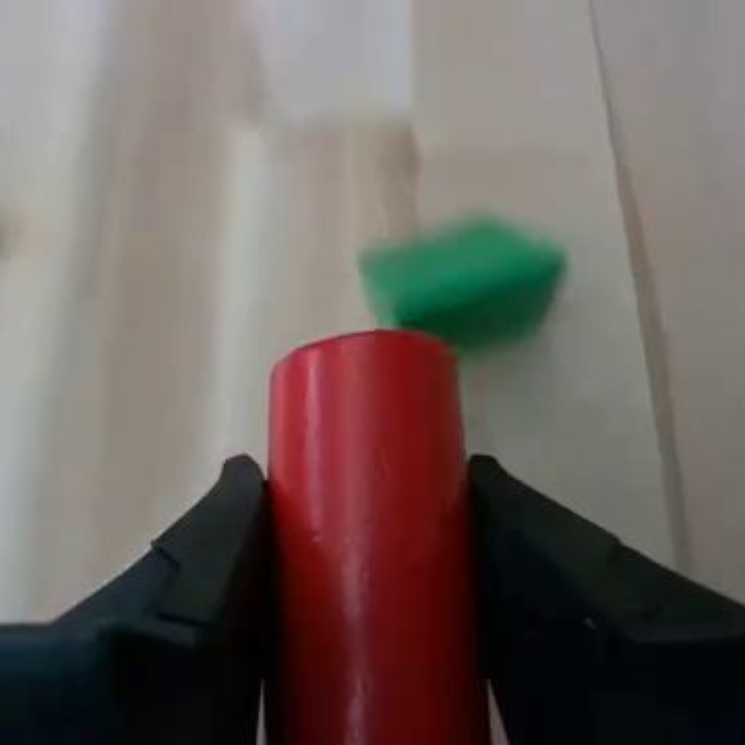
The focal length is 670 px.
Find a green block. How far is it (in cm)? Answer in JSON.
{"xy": [462, 284], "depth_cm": 12.0}
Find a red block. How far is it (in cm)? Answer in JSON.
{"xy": [369, 526], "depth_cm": 8.3}
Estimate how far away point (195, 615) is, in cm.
6.0
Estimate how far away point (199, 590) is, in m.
0.065
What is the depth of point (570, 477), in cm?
12.7
